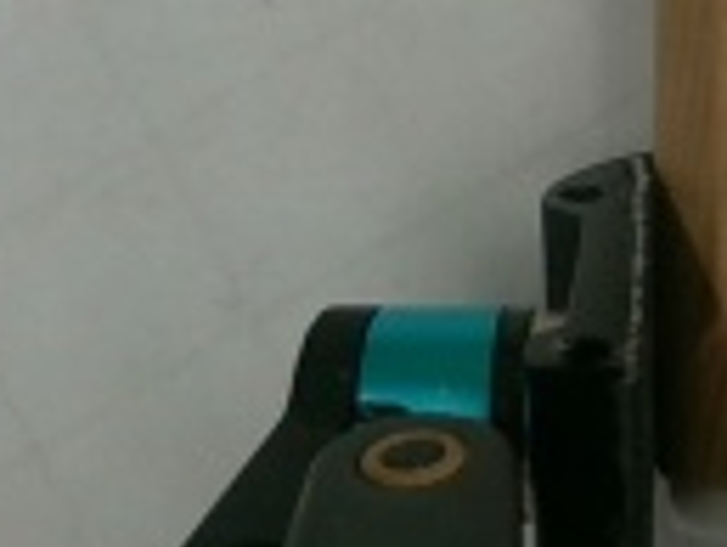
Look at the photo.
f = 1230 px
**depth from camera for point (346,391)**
0.074 m

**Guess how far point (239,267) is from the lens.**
0.118 m

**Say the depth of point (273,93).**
0.117 m

